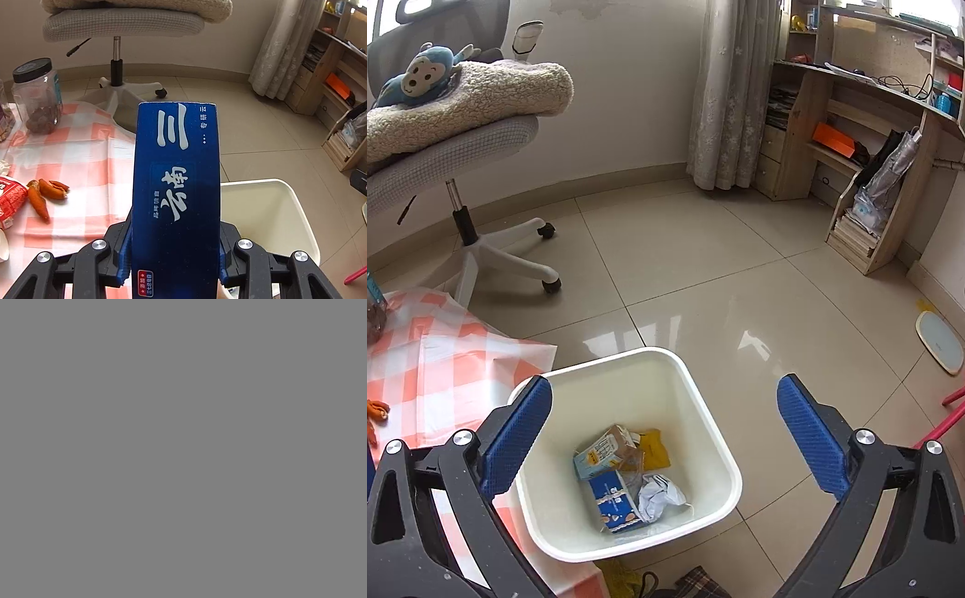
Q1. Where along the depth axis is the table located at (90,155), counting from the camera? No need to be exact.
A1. The depth at the table located at (90,155) is 34 cm.

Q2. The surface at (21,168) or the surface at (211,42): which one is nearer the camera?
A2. Between the surface at (21,168) and the surface at (211,42), the one more in the foreground is the surface at (21,168).

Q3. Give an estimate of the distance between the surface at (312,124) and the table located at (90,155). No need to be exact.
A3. A straight line from the surface at (312,124) to the table located at (90,155) would be 157 cm long.

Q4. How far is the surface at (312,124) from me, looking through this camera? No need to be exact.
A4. The surface at (312,124) lies at roughly 129 cm from the camera.

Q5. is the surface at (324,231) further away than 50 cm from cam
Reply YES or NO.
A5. YES

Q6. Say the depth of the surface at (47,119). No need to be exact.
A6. The surface at (47,119) appears at a camera distance of 35 cm.

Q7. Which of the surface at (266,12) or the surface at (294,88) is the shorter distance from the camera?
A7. In the depth comparison of the surface at (266,12) and the surface at (294,88), the closer one is the surface at (266,12).

